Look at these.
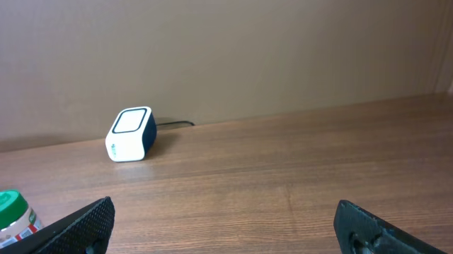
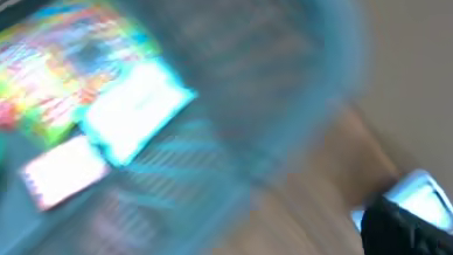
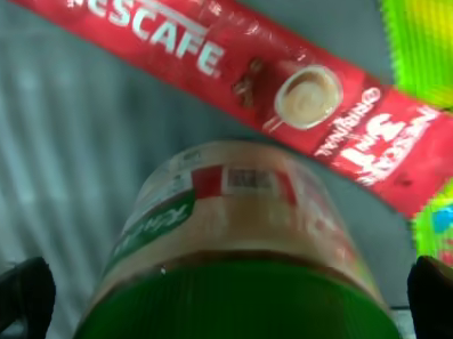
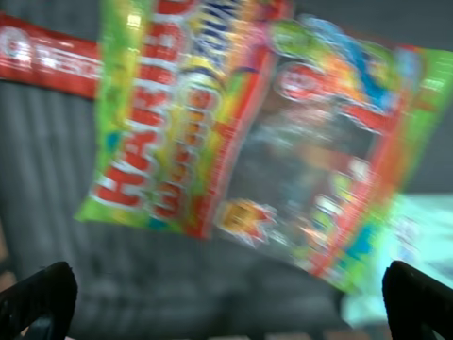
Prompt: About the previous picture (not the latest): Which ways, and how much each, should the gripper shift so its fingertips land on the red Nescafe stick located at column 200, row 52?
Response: left by 9mm; up by 50mm; forward by 34mm

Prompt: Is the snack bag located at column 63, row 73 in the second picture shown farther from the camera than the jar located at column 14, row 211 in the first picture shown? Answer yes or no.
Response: yes

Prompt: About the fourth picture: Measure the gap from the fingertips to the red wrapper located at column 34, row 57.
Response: 154mm

